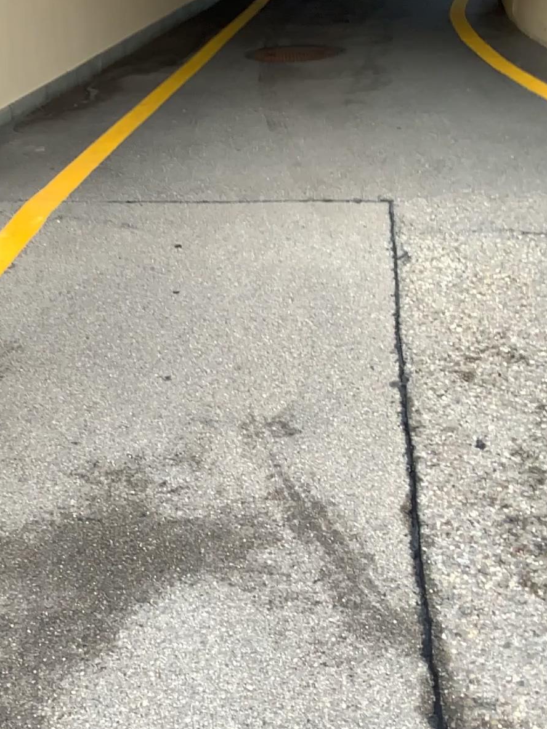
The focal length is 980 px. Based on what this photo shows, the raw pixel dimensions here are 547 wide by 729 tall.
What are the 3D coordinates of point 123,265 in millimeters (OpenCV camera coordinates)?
(-595, -391, 3878)

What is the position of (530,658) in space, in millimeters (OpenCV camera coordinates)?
(521, 598, 1996)

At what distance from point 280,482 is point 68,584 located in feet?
2.09

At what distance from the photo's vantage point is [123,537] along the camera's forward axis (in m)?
2.38

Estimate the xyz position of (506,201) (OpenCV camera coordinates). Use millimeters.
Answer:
(1006, -704, 4353)

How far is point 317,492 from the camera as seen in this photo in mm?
2530

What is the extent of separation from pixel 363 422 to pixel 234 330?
2.38 feet

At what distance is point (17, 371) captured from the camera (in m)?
3.17

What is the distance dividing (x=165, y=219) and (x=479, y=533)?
239 centimetres

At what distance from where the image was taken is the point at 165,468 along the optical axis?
2647 millimetres

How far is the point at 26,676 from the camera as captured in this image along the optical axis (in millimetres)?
1971

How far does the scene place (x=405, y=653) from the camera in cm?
203

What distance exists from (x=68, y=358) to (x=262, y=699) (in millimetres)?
1632

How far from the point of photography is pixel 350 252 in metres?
3.95

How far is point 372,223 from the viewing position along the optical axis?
4.20 metres

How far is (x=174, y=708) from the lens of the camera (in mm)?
1891
